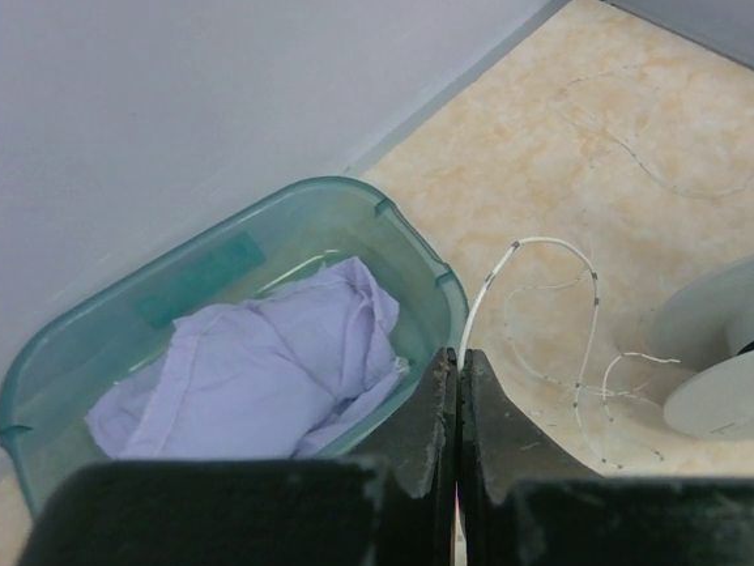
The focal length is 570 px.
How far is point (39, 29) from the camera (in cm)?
36.5
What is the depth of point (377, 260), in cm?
57.1
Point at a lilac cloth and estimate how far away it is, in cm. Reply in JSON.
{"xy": [277, 369], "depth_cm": 44.4}
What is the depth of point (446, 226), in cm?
61.2
